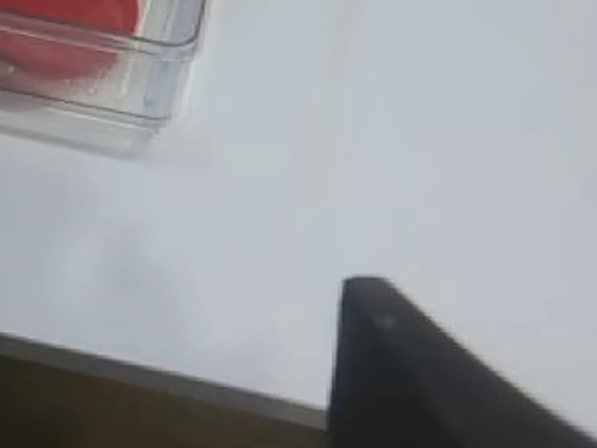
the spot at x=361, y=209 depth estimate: 0.371 metres
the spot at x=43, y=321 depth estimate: 0.327 metres
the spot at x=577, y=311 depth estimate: 0.365 metres
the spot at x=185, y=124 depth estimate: 0.376 metres
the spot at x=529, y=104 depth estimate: 0.408 metres
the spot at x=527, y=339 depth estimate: 0.356 metres
